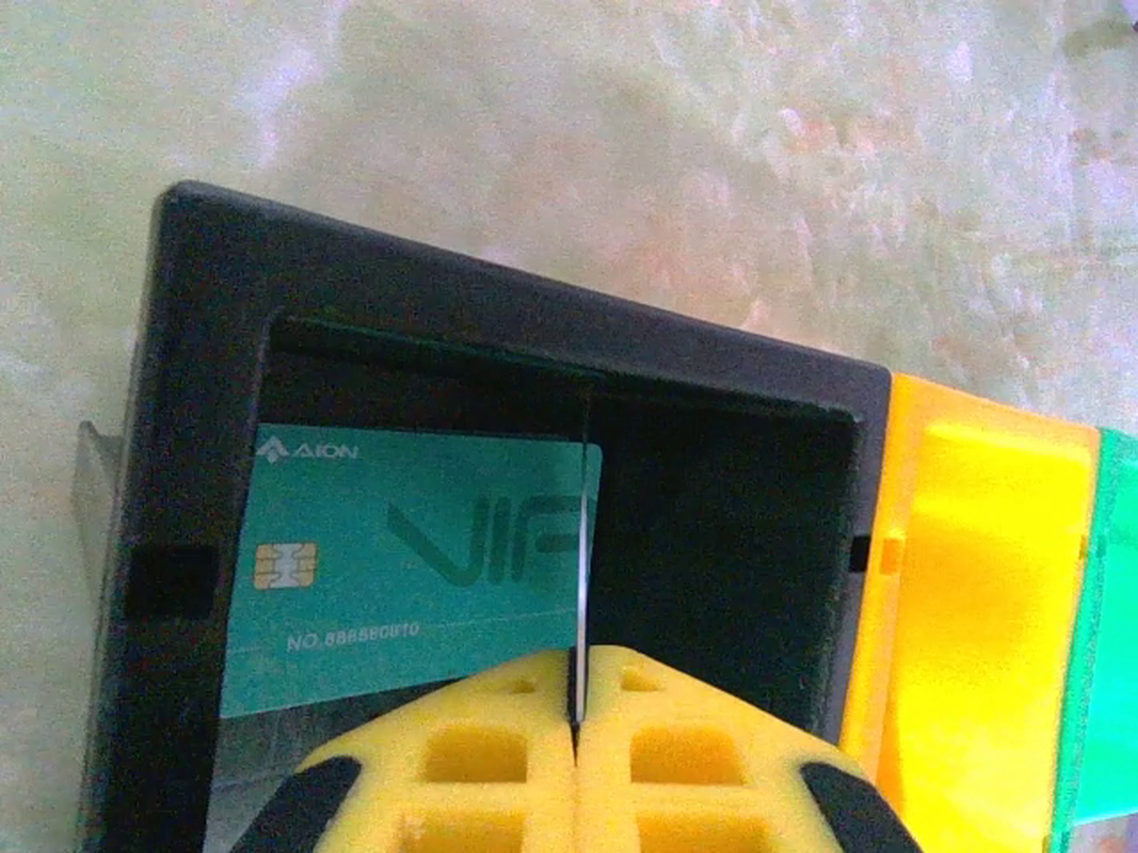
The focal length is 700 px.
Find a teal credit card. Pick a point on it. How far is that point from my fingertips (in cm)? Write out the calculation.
Where the fingertips would meet: at (577, 644), depth ≈ 9.5 cm
Teal credit card: at (409, 558), depth ≈ 14.6 cm
Forward = object depth - fingertip depth = 14.6 - 9.5 = 5.1 cm
Right of the fingertips ≈ -3.4 cm
Down from the fingertips ≈ -0.2 cm
Straight-line distance = √(forward² + right² + down²) = √(5.1² + (-3.4)² + (-0.2)²) = 6.1 cm
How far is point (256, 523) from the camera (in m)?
0.13
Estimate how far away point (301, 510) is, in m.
0.13
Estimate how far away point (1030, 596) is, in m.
0.21
